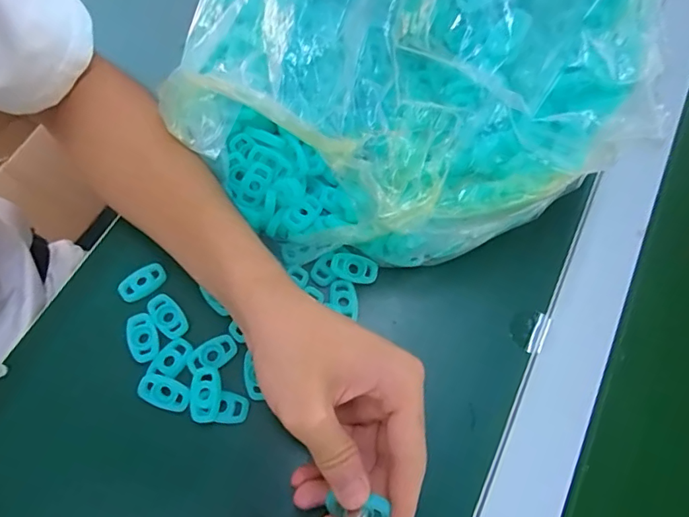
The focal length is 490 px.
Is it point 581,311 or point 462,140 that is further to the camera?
point 581,311

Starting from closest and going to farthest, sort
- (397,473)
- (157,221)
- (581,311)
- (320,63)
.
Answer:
(397,473) < (320,63) < (157,221) < (581,311)

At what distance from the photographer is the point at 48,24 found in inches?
11.14

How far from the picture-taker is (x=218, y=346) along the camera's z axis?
311 mm

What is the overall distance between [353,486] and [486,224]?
0.171 meters

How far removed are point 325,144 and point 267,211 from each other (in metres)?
0.077

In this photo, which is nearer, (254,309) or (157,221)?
(254,309)

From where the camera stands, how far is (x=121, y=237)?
0.337 m

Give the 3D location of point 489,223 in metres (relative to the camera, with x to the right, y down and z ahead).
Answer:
(0.089, -0.022, 0.308)

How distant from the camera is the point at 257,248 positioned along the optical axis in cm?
27.7

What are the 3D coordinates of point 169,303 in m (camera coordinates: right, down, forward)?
(-0.117, 0.030, 0.320)

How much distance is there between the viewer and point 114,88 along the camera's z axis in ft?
1.065

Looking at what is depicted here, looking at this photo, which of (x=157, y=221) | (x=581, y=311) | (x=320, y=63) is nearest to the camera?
(x=320, y=63)

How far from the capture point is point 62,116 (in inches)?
12.68

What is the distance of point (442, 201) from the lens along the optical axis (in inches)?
11.16

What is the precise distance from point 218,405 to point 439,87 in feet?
0.737

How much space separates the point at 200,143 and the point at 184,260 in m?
0.079

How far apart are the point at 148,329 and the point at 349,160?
6.67 inches

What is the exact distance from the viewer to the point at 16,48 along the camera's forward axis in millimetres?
272

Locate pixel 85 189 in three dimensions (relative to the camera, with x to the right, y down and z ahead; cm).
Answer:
(-54.5, -14.5, 99.6)

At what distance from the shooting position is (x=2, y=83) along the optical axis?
0.273 m

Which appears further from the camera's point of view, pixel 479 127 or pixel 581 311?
pixel 581 311

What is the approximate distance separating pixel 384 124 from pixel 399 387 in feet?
0.442
